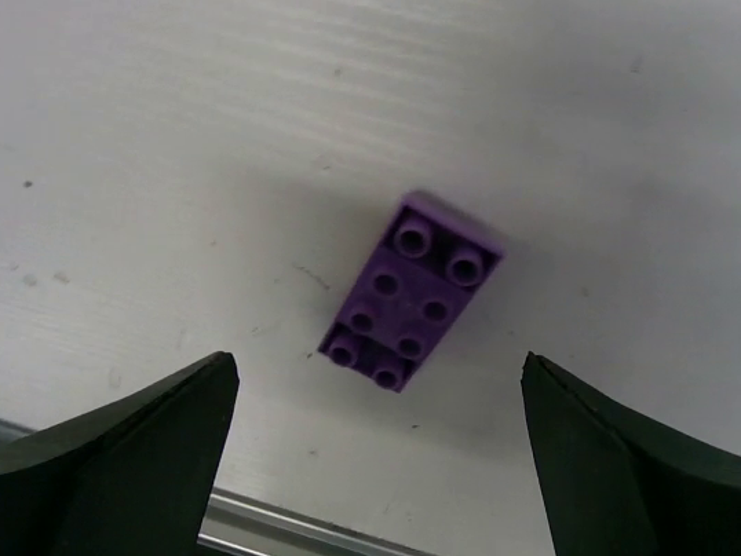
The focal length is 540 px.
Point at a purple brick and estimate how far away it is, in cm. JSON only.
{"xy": [412, 293], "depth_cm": 15.3}
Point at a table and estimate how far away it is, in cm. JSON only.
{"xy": [676, 132], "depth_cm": 13.6}
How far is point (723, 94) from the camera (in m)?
0.129
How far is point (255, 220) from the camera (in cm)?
17.3
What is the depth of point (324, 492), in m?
0.251
